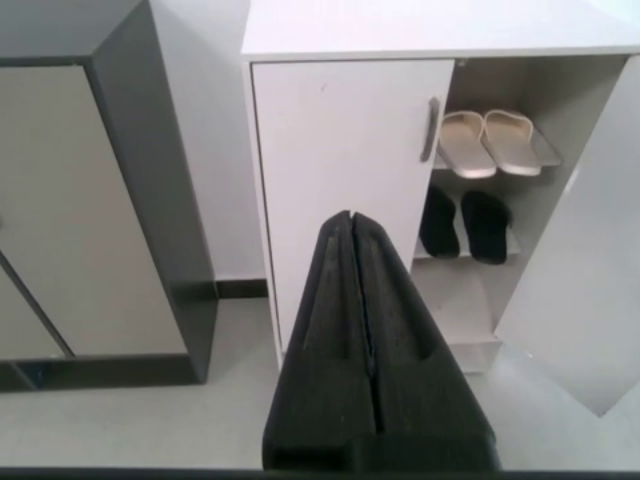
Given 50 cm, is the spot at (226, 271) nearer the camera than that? No
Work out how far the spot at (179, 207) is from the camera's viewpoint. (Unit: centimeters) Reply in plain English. Roughly 81.2 cm from the viewpoint.
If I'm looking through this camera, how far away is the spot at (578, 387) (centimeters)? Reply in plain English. It's 77.2 cm away.
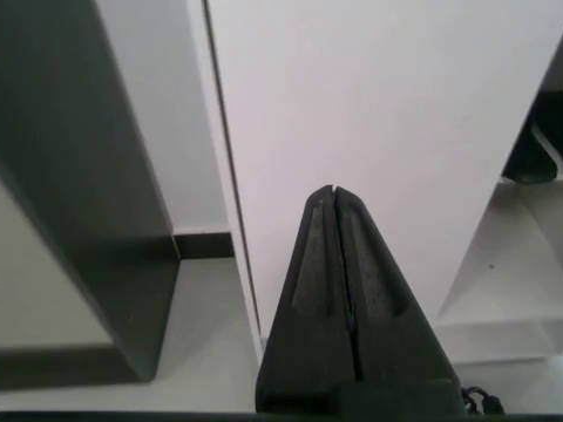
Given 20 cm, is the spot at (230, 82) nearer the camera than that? No
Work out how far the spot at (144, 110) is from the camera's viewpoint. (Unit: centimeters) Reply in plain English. Roughly 56.6 cm from the viewpoint.
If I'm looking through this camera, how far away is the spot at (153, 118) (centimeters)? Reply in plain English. It's 57.5 cm away.
